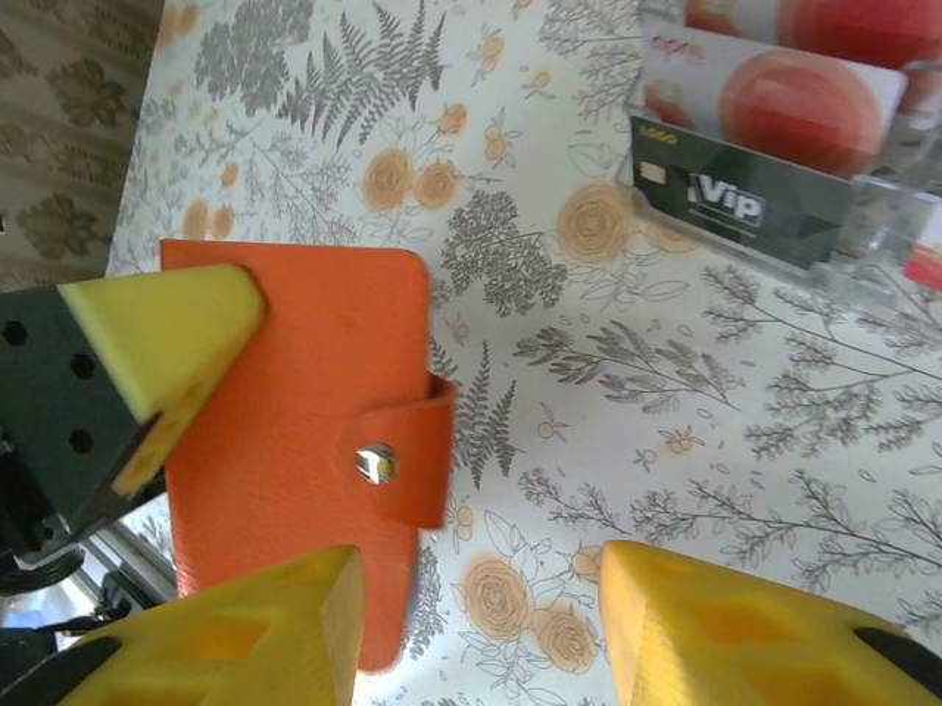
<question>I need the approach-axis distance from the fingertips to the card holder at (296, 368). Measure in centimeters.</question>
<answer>For the fingertips to be even with the card holder at (296, 368), the arm must advance 6.1 cm.</answer>
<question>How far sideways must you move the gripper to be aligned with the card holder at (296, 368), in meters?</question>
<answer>The off-center distance of the card holder at (296, 368) from the gripper centerline is 0.046 m to the left.</answer>
